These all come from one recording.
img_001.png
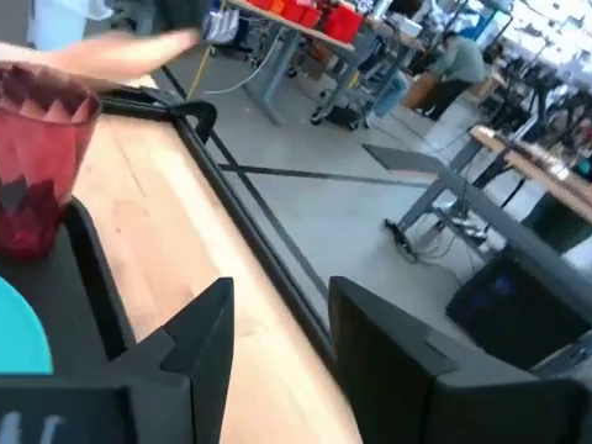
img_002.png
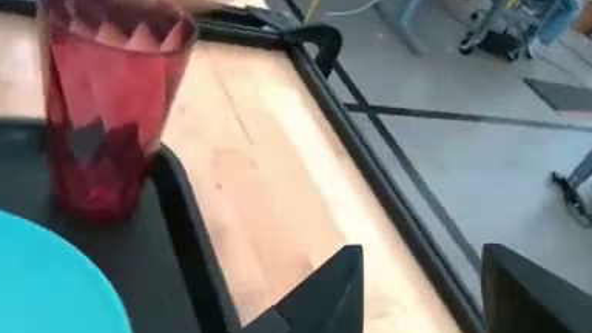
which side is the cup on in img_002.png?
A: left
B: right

A

